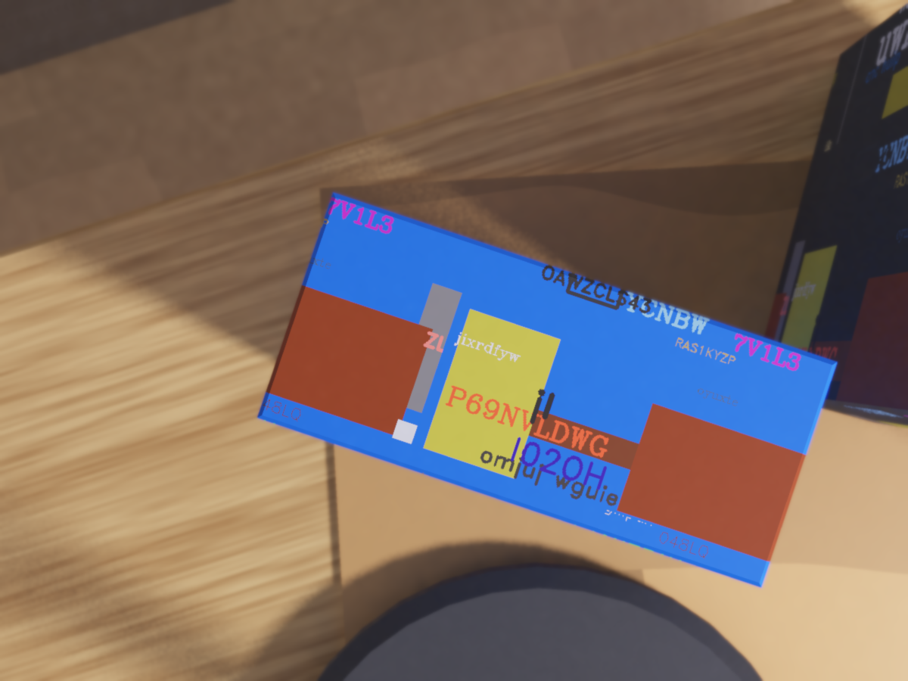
- Can you tell me whether the spot at pixel x=353, y=666 or the box @ x=547, y=390 is closer to the camera? Format: JSON
- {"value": "box @ x=547, y=390"}
- Which one is closer to the lens, the spot at pixel x=697, y=7 or the spot at pixel x=600, y=537, in this image? Format: JSON
- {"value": "spot at pixel x=600, y=537"}
- Which is farther out, the spot at pixel x=556, y=398 or the spot at pixel x=514, y=553? Format: JSON
- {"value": "spot at pixel x=514, y=553"}
